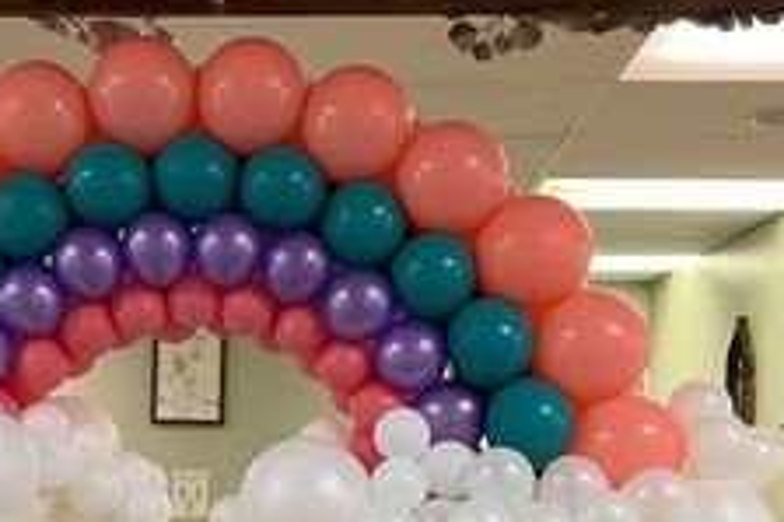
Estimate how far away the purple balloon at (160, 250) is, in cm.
150.0
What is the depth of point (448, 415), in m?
1.476
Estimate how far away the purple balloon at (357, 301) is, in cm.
148.0
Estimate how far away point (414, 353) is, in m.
1.477
